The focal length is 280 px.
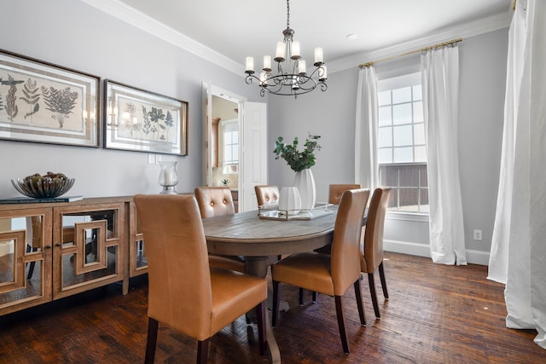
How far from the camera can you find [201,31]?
333 cm

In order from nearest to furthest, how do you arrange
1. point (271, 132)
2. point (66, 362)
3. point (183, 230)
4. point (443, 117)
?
point (183, 230), point (66, 362), point (443, 117), point (271, 132)

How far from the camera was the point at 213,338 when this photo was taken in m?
1.77

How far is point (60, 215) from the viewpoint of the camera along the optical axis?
201 cm

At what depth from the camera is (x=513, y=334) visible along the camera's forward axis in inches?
70.2

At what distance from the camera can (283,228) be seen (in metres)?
1.65

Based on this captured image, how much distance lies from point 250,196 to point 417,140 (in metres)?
2.49

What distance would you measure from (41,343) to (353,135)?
12.9 ft

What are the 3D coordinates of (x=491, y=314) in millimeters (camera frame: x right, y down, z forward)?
(1626, 983, 2049)

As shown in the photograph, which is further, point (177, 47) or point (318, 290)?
point (177, 47)

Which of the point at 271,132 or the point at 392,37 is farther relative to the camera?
the point at 271,132

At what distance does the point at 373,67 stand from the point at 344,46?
20.2 inches

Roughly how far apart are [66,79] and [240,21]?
183 cm

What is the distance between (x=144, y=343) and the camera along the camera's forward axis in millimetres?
1709

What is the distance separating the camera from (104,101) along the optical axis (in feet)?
8.85

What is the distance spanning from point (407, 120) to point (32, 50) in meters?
4.12

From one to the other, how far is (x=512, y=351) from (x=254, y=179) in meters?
3.34

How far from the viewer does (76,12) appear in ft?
8.20

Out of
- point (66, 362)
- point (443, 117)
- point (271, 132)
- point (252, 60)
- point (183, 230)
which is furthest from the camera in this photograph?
point (271, 132)

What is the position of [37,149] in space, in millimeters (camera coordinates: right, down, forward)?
(-1943, -268, 2279)

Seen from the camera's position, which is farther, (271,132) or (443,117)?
(271,132)

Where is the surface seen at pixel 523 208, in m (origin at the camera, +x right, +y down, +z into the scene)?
(1.77, 0.19, 1.95)

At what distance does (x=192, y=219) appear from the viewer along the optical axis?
3.74ft
